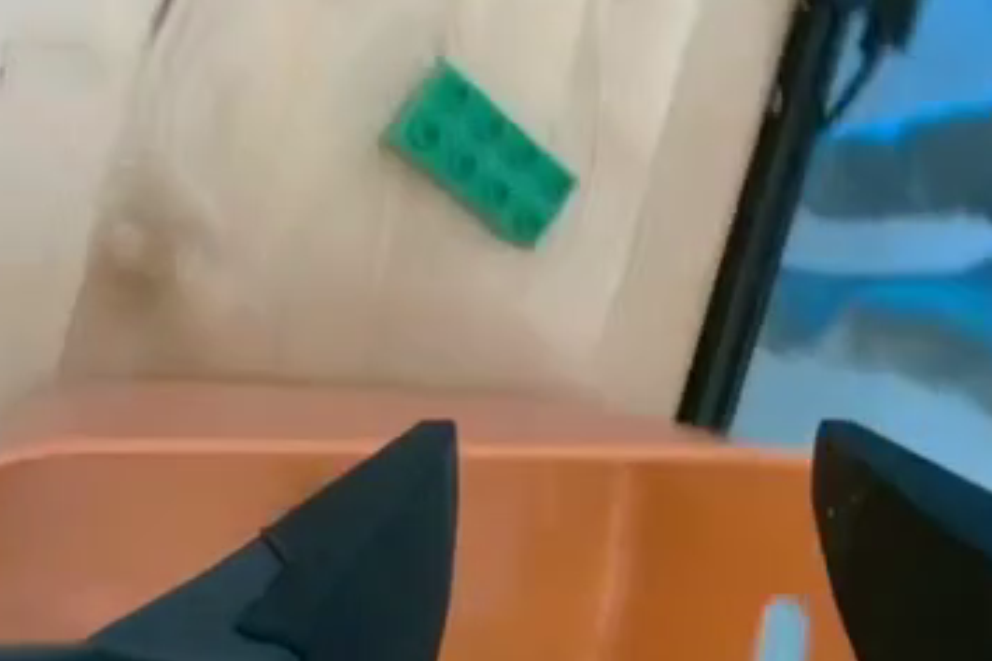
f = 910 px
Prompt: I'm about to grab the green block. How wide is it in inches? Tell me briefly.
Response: roughly 1.5 inches

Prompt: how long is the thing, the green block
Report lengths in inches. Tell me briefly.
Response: It comes to about 2.9 inches.

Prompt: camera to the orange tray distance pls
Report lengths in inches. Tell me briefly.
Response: I'd say 15.4 inches.

